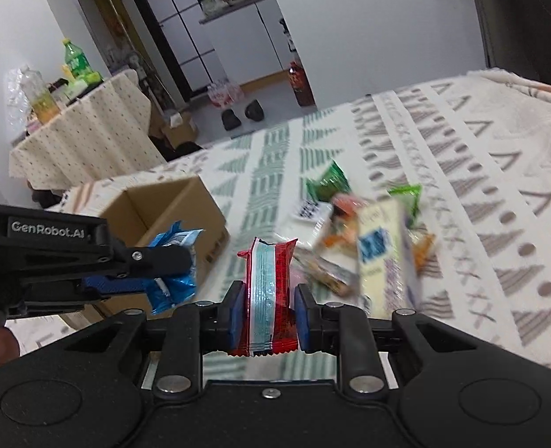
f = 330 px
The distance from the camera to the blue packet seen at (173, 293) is 0.180m.
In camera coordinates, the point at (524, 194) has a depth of 0.271m.
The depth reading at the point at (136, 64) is 2.789m.
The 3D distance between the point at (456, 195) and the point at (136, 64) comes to 3.323m.
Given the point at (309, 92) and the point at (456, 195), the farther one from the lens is the point at (309, 92).
